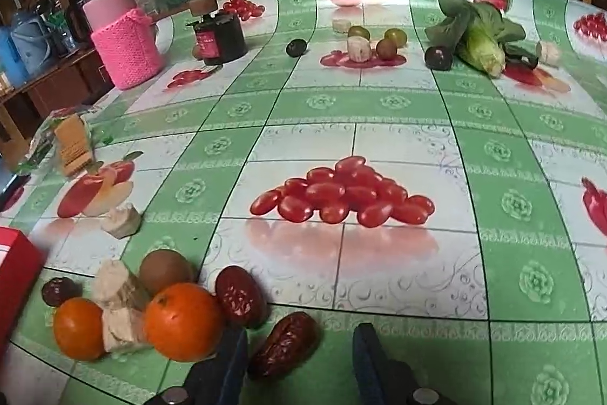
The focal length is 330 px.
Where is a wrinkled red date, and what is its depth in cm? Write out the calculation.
Position in the image: (284, 345)
Edge pixels: (262, 380), (311, 316)
Apparent size = sqrt((311 - 262)**2 + (380 - 316)**2) = 81 px
Actual size ~ 3.0 cm
Distance = focal length * actual size / apparent size = 330 * 3.0 / 81 = 12.2 cm
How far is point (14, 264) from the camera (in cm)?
16.0
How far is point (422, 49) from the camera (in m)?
0.300
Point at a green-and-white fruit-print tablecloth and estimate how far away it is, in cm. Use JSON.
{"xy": [410, 120], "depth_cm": 21.1}
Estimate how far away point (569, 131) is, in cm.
18.7
